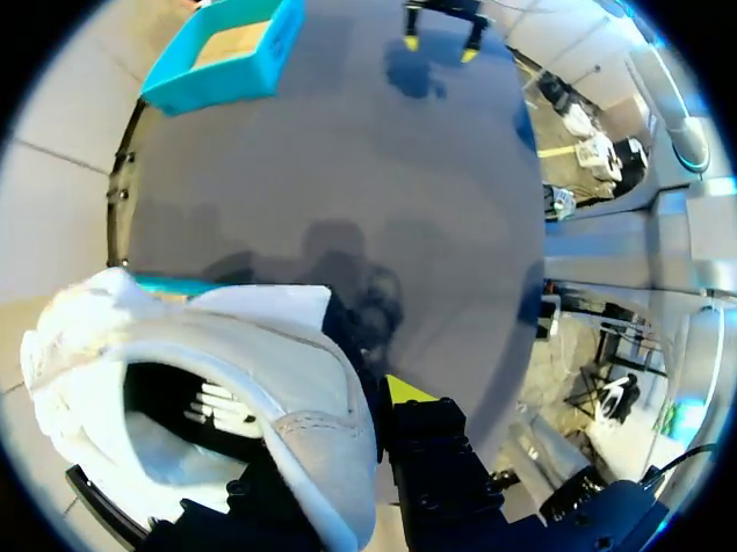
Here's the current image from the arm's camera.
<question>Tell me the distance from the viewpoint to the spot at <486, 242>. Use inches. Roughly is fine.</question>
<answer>In this image, the depth of the spot at <486, 242> is roughly 18 in.</answer>
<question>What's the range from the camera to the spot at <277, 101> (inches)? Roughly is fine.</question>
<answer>The spot at <277, 101> sits 15 in from the camera.</answer>
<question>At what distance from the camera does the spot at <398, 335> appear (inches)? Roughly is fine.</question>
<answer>In camera coordinates, the spot at <398, 335> has a depth of 17 in.</answer>
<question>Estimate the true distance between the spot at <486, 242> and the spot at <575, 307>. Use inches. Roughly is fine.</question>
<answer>Measured point to point, the spot at <486, 242> and the spot at <575, 307> are 44 in apart.</answer>
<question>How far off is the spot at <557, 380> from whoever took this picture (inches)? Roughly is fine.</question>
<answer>The depth of the spot at <557, 380> is 55 in.</answer>
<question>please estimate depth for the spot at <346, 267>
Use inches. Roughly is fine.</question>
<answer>From the lens, the spot at <346, 267> is about 17 in away.</answer>
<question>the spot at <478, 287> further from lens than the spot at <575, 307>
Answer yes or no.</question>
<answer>no</answer>
